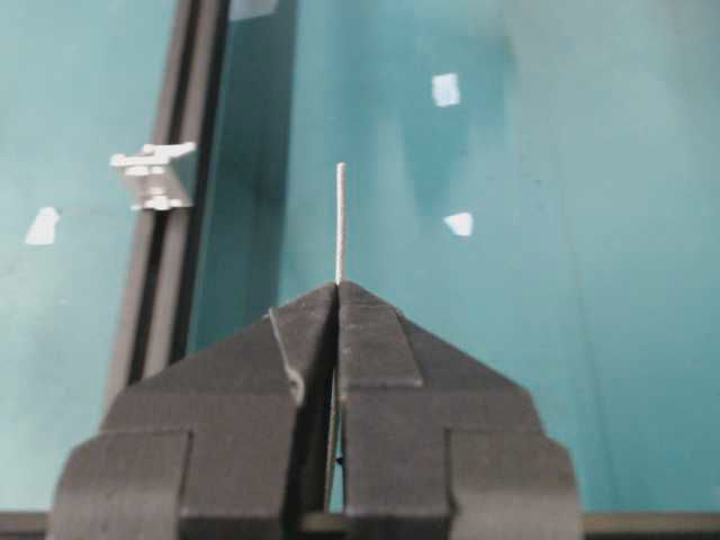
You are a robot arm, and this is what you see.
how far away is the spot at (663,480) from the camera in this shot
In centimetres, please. 24.4
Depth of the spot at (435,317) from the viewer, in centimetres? 28.0
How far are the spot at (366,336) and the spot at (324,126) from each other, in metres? 0.233
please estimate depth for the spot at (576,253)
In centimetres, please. 28.7
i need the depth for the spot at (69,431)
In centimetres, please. 26.9
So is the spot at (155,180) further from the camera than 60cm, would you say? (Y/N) N
